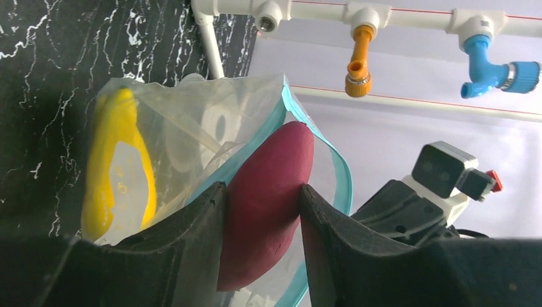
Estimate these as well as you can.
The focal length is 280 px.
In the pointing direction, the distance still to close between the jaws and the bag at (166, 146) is 7.4 cm.
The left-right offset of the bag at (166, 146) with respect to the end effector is 8.2 cm left.
